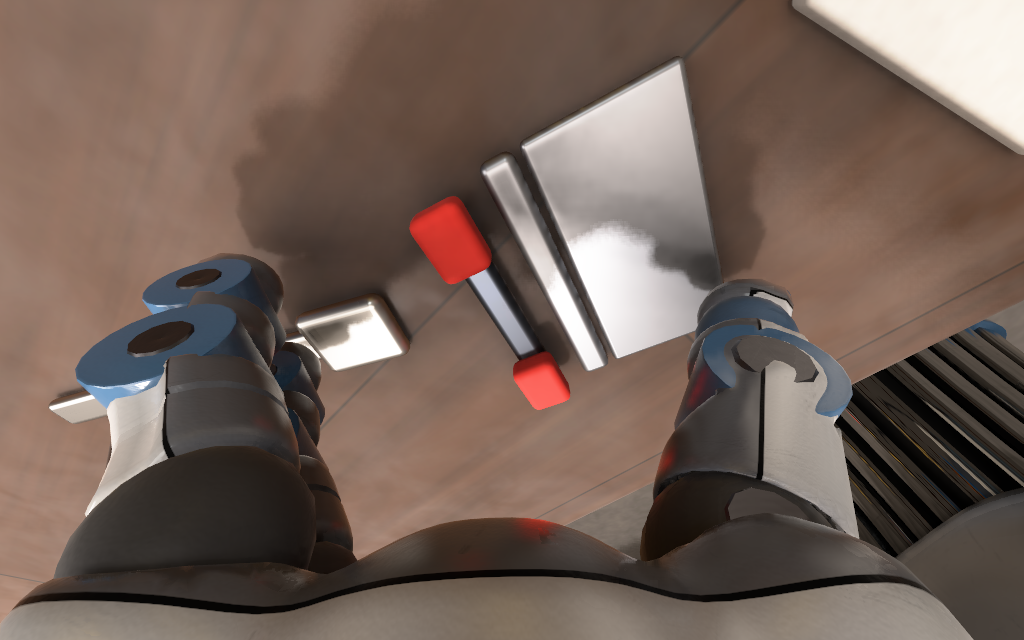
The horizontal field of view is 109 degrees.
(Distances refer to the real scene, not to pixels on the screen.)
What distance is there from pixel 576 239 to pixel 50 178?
0.153m

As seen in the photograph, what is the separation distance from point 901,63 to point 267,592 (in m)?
0.156

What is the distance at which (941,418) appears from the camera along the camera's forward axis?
45.6 centimetres

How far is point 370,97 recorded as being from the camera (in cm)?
9.5

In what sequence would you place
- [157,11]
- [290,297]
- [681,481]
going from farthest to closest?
[290,297] → [157,11] → [681,481]

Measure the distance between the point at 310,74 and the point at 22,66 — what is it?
0.227 ft

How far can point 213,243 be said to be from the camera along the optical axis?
0.386ft

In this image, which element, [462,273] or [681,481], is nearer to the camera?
[681,481]

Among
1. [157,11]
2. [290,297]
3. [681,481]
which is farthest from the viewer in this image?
[290,297]

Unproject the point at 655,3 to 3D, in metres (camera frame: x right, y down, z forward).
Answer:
(0.033, -0.074, 0.086)

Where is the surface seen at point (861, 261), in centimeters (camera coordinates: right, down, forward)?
(12.1, -2.0, 12.7)

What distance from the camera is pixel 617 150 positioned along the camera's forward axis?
101 millimetres

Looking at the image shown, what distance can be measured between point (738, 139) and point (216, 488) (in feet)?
0.443

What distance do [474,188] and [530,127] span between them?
0.023 metres

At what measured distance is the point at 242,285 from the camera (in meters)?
0.084

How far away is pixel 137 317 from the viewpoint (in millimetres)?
134

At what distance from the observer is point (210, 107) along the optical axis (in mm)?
96

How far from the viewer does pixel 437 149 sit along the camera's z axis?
0.338 feet

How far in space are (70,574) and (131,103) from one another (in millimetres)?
114

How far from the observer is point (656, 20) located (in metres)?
0.087

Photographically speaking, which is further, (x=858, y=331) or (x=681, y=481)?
(x=858, y=331)

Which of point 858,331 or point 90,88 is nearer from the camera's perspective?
point 90,88

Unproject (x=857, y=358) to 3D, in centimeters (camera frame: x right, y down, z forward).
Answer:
(14.6, 1.6, 15.5)
